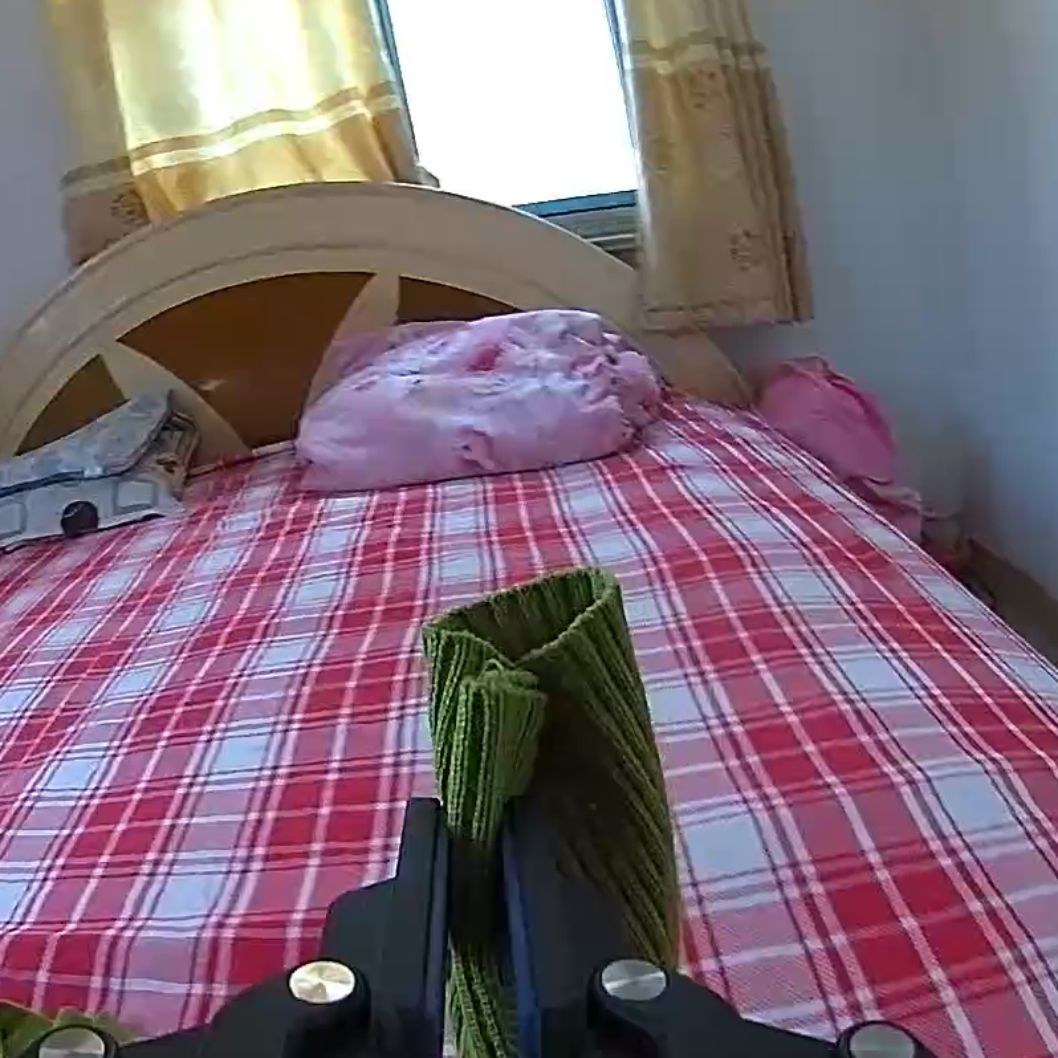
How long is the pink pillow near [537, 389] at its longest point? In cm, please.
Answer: 60.3 cm
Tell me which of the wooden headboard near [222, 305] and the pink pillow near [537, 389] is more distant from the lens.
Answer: the wooden headboard
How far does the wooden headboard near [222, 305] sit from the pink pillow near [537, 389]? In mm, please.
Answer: 742 mm
